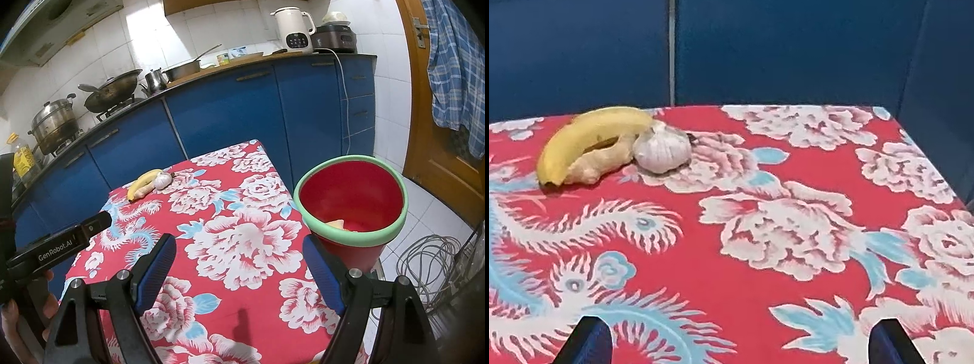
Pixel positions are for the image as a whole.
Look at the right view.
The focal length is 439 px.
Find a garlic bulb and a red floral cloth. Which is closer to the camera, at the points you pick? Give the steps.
Garlic bulb: pixel (662, 151), depth ≈ 39.3 cm
Red floral cloth: pixel (755, 277), depth ≈ 31.8 cm
Compare the depths: 31.8 < 39.3
Closer to the camera: red floral cloth
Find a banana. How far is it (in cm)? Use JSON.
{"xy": [591, 138], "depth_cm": 42.0}
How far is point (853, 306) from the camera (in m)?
0.302
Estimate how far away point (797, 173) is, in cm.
42.5
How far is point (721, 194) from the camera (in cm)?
39.2
